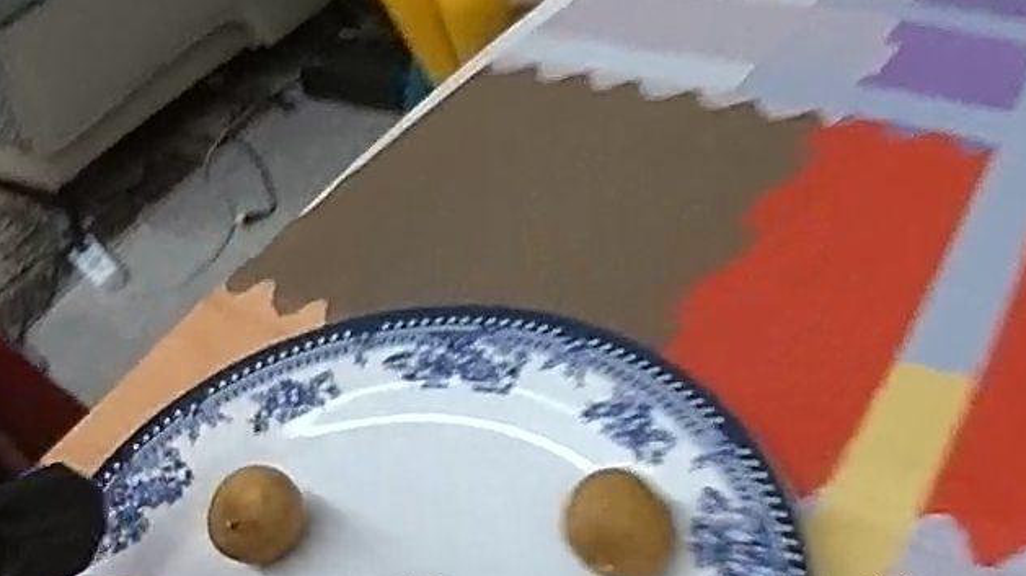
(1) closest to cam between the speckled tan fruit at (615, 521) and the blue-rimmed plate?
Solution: The speckled tan fruit
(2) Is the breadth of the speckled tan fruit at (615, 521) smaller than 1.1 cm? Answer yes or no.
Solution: No
